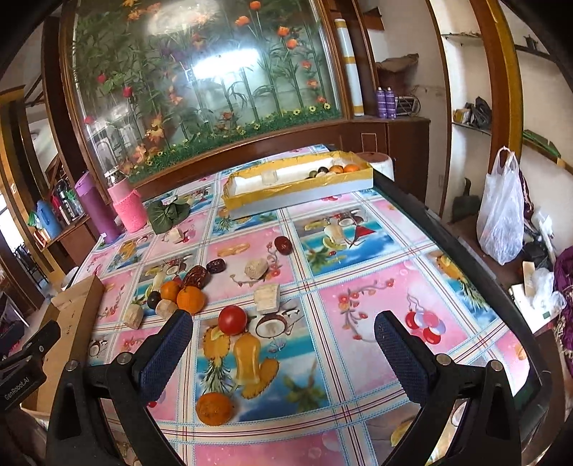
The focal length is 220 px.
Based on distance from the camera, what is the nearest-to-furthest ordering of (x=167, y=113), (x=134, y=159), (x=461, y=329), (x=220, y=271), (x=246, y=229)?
1. (x=461, y=329)
2. (x=220, y=271)
3. (x=246, y=229)
4. (x=167, y=113)
5. (x=134, y=159)

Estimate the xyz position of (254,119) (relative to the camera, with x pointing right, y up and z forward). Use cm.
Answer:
(-18.5, 81.7, 123.0)

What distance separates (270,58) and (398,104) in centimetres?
89.1

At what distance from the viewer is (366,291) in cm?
22.6

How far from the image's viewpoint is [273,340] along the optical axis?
206 millimetres

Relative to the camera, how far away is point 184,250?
1.213ft

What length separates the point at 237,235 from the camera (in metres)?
0.37

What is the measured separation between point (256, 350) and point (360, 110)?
66.43 inches

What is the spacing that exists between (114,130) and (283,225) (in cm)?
152.6

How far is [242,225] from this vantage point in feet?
1.28

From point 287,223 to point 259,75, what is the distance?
1.27 metres

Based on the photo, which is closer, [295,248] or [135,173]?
[295,248]

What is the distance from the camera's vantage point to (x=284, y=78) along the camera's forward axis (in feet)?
3.65

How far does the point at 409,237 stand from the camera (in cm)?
27.3

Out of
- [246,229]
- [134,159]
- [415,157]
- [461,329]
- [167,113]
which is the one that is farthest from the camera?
[415,157]

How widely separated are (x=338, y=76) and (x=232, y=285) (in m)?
1.46

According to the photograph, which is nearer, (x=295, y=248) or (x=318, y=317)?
(x=318, y=317)

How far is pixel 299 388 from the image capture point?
0.524 feet

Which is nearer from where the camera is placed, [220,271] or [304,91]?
[220,271]

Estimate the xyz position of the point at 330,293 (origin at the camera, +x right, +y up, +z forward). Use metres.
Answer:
(0.052, -0.051, 0.237)

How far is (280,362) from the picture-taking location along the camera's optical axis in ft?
0.61

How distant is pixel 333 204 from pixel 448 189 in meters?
1.12

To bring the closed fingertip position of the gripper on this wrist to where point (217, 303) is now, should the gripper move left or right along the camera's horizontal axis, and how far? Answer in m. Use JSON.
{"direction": "left", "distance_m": 0.083}

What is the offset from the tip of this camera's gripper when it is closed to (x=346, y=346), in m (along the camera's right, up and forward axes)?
(0.057, -0.054, 0.053)

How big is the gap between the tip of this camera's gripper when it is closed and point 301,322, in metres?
0.10

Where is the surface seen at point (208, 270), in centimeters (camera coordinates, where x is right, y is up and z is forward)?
(-10.6, -3.3, 29.9)

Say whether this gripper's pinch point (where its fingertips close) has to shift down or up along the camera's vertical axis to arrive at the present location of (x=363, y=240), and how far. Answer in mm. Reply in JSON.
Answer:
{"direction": "up", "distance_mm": 46}
